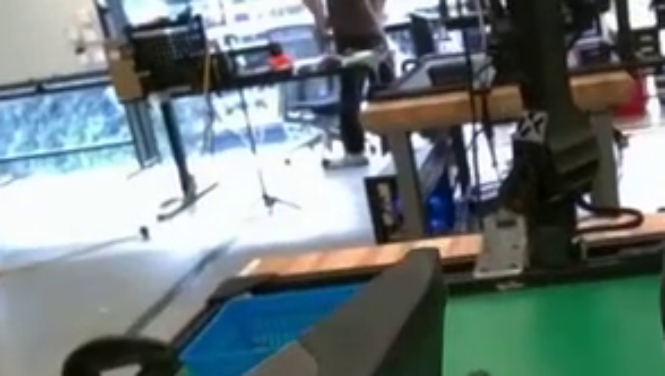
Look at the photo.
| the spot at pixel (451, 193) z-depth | 2.80 metres |
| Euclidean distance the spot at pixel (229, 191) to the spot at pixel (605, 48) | 2.92 metres |
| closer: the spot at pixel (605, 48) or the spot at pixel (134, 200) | the spot at pixel (605, 48) |
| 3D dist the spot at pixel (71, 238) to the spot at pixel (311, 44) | 1.64 metres |
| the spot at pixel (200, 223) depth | 4.16 metres |
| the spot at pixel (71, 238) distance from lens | 4.26 metres |
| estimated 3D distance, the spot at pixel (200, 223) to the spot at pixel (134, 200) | 0.53 metres |
